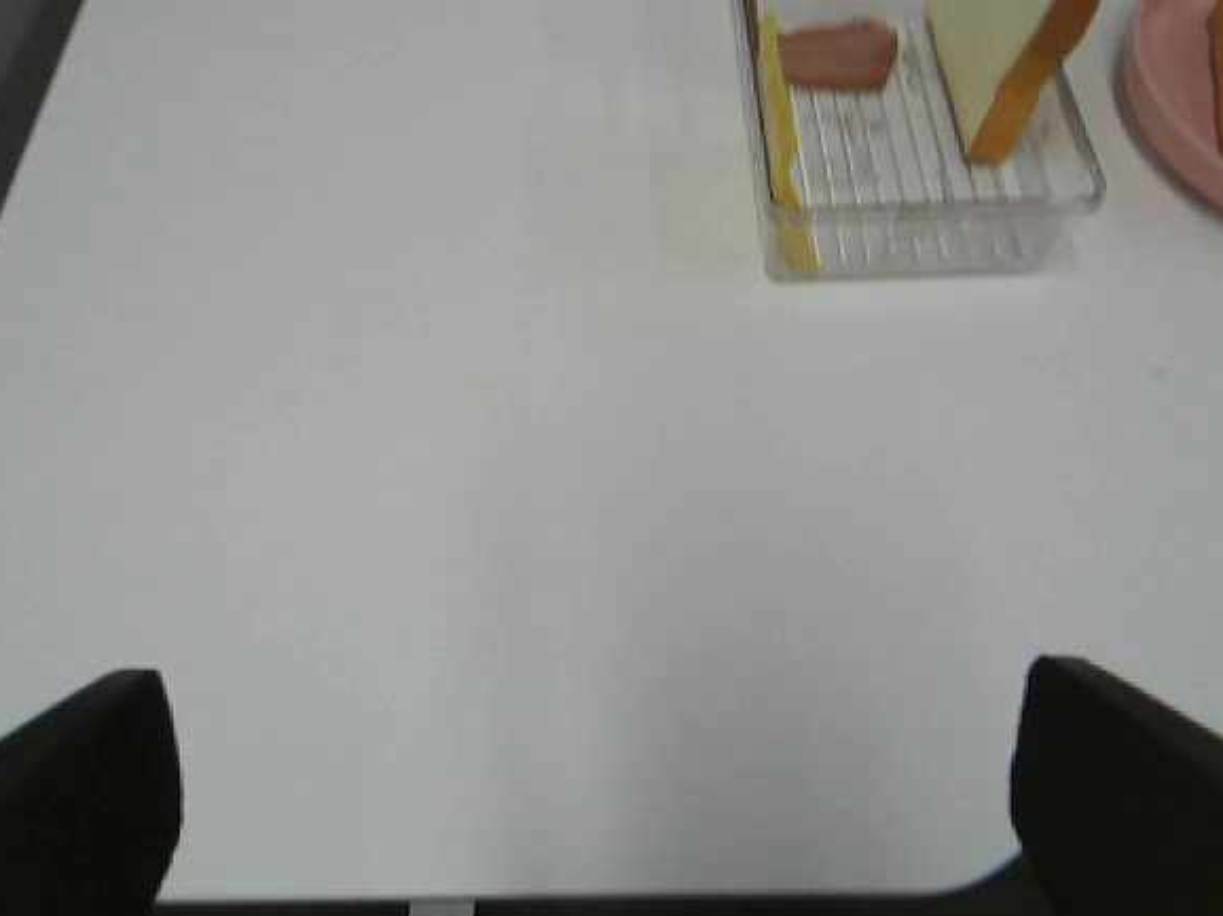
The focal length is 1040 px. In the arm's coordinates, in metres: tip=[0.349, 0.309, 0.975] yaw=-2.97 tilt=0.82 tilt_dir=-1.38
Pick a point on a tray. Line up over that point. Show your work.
Tray: pixel (929, 221)
Spot straight below the gripper: (594, 890)
Offset right in the picture ≈ 0.134 m
Offset up in the picture ≈ 0.248 m
Picture right, in the arm's axes = (cos(yaw), sin(yaw)) = (cos(-2.97), sin(-2.97)) = (-0.985, -0.171)
Picture up, in the arm's axes = (-sin(yaw), cos(yaw)) = (0.171, -0.985)
Move = offset right × picture right + offset up × picture up = 0.134 × (-0.985, -0.171) + 0.248 × (0.171, -0.985) = (-0.090, -0.267) m
New position = tip + move = (0.349, 0.309) + (-0.090, -0.267) = (0.259, 0.042) m
Distance to move = √((-0.090)² + (-0.267)²) = 0.282 m
Already lined up (within 0.02 m)? 0.282 ≥ 0.02, so no
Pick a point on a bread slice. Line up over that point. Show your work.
Bread slice: pixel (1001, 47)
Spot straight below the gripper: (594, 890)
Offset right in the picture ≈ 0.174 m
Offset up in the picture ≈ 0.334 m
Picture right, in the arm's axes = (cos(yaw), sin(yaw)) = (cos(-2.97), sin(-2.97)) = (-0.985, -0.171)
Picture up, in the arm's axes = (-sin(yaw), cos(yaw)) = (0.171, -0.985)
Move = offset right × picture right + offset up × picture up = 0.174 × (-0.985, -0.171) + 0.334 × (0.171, -0.985) = (-0.114, -0.359) m
New position = tip + move = (0.349, 0.309) + (-0.114, -0.359) = (0.235, -0.050) m
Distance to move = √((-0.114)² + (-0.359)²) = 0.377 m
Already lined up (within 0.02 m)? 0.377 ≥ 0.02, so no
